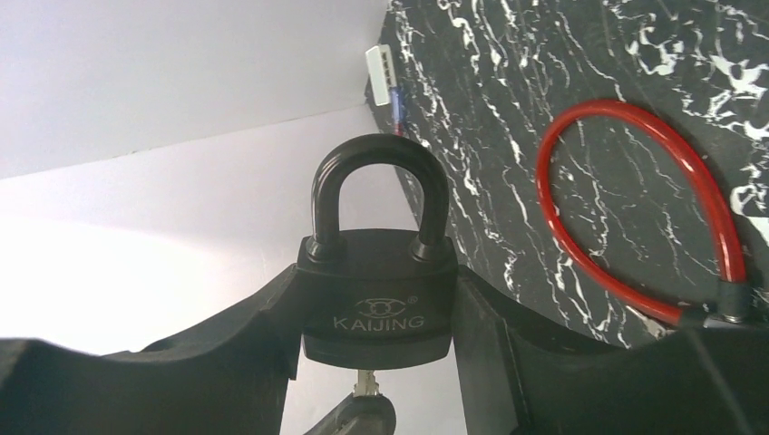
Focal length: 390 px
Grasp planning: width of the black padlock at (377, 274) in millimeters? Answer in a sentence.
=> To grasp the black padlock at (377, 274), the gripper must open about 53 mm.
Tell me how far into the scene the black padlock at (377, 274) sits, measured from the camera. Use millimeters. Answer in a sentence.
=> The distance from the camera to the black padlock at (377, 274) comes out to 127 mm.
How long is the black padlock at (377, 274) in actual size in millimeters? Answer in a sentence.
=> Lengthwise, the black padlock at (377, 274) comes in at around 79 mm.
